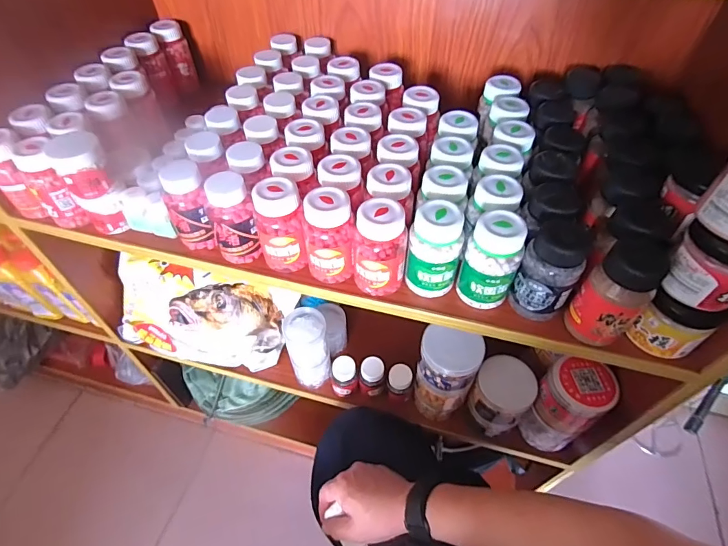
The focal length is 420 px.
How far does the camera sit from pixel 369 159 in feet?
1.605

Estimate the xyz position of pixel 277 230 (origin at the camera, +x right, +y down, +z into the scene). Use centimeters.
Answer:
(-8.9, -4.4, 42.9)

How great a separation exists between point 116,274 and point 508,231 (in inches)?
25.79

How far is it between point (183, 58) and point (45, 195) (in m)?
0.346

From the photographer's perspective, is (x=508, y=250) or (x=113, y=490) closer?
(x=508, y=250)

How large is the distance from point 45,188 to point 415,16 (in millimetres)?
528

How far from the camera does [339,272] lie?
0.447 meters

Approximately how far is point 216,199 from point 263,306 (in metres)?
0.269

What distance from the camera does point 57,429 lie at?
113.0 centimetres

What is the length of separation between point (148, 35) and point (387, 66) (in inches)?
14.89

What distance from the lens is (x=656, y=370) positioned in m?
0.415

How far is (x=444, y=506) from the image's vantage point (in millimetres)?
411

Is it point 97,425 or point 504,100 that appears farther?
point 97,425

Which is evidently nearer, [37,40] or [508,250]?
[508,250]

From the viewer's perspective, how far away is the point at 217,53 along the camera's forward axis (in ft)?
2.350

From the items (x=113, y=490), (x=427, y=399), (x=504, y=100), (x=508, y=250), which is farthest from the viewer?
(x=113, y=490)

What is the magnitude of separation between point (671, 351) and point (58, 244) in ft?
2.561

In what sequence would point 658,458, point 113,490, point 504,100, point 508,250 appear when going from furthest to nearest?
point 113,490 → point 658,458 → point 504,100 → point 508,250

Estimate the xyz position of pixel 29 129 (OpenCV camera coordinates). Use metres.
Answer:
(-0.398, -0.171, 0.495)

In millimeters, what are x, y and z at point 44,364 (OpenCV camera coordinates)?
(-817, 235, 1063)

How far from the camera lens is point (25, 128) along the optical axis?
49.4cm

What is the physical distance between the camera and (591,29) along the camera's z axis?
0.550 m

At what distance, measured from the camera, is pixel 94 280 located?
2.256 ft
